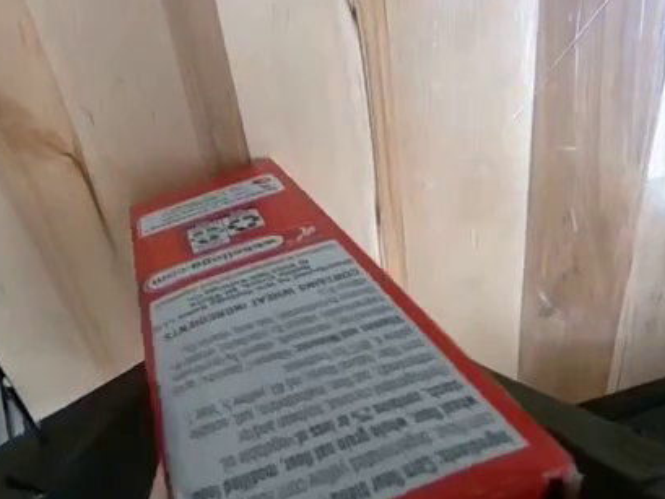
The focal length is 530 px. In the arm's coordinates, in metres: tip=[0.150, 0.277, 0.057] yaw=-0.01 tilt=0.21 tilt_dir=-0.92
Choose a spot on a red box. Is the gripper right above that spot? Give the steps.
Red box: at (365, 465)
Spot straight below the gripper: (266, 239)
Offset right in the image ≈ -0.003 m
Offset up in the image ≈ 0.021 m, after correcting for the viewing angle (in raw pixels, the point is below the landing spot)
Image right, in the arm's axes = (cos(yaw), sin(yaw)) = (cos(-0.01), sin(-0.01)) = (1.000, -0.010)
Image up, in the arm's axes = (-sin(yaw), cos(yaw)) = (0.010, 1.000)
Move = offset right × image right + offset up × image up = -0.003 × (1.000, -0.010) + 0.021 × (0.010, 1.000) = (-0.003, 0.021) m
New position = tip + move = (0.150, 0.277) + (-0.003, 0.021) = (0.147, 0.298) m
Distance to move = √((-0.003)² + 0.021²) = 0.021 m
Lined up (within 0.02 m)? 0.021 ≥ 0.02, so no
